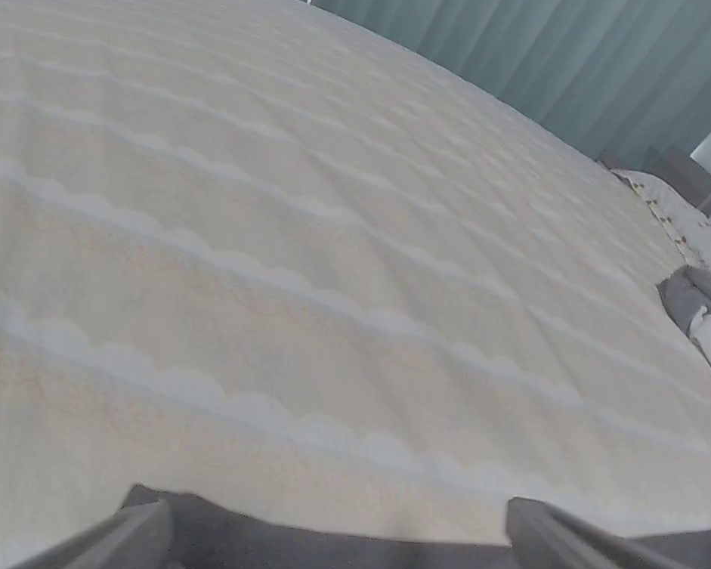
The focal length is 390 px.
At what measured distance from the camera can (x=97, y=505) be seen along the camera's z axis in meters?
0.10

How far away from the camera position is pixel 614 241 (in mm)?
576

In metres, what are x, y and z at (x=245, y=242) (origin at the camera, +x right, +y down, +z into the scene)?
(-0.059, -0.023, 0.208)

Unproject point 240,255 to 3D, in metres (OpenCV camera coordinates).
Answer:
(-0.060, -0.016, 0.200)

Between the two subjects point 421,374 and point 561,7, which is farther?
point 561,7

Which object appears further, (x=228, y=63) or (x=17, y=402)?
(x=228, y=63)

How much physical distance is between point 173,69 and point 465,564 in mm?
423

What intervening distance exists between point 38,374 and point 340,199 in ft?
0.70

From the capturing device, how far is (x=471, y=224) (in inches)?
13.68

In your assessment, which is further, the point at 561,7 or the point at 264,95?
the point at 561,7

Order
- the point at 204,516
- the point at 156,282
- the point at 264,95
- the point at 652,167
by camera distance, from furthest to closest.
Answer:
the point at 652,167 > the point at 264,95 > the point at 156,282 > the point at 204,516

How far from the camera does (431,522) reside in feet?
0.47

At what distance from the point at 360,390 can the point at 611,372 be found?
24.2 centimetres

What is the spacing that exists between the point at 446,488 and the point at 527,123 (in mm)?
1074

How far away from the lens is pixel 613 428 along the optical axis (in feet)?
0.80

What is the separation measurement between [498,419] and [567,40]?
1633mm

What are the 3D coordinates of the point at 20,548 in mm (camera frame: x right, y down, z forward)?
(-100, 77, 76)

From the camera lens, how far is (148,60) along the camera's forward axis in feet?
1.05

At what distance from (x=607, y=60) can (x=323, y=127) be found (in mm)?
1580

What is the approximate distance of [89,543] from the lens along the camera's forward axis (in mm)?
59

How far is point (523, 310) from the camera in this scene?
0.946 ft

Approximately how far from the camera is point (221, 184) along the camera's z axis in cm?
23.3

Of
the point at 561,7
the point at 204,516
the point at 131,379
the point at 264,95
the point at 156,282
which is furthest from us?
the point at 561,7
